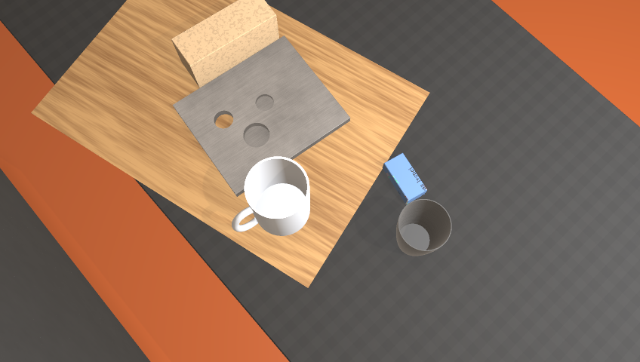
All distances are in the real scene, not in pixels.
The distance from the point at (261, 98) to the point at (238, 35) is 102 mm.
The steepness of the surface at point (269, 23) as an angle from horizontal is 89 deg.
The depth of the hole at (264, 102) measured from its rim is 6 mm.
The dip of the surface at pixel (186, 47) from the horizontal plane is 0 deg.
